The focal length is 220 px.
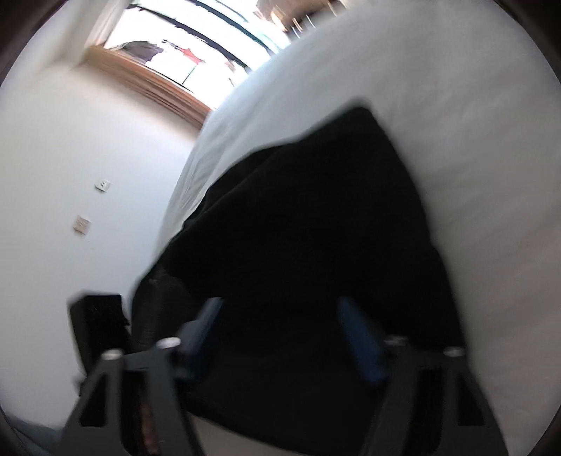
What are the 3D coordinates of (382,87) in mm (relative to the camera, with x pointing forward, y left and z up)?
(176, -113, 175)

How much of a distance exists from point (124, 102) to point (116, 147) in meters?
0.771

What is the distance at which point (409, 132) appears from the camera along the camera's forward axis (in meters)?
0.133

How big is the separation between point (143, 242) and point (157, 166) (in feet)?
2.437

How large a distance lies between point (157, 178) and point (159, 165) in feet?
0.491

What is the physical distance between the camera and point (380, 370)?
0.205 ft

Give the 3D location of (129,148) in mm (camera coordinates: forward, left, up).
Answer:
(1367, 1296, 808)

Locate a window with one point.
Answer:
(182,53)

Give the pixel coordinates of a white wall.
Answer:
(70, 168)

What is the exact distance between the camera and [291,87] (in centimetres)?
35.6

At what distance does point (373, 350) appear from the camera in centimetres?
7.0

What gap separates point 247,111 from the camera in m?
0.478

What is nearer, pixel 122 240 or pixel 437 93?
pixel 437 93

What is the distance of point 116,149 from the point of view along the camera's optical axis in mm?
1262

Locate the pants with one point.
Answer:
(309, 228)

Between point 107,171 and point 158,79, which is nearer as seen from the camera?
point 107,171

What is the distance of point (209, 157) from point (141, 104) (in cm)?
215.6

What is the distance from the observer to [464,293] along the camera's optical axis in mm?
79

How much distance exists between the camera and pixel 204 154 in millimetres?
571

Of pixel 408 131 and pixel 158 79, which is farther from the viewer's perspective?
pixel 158 79
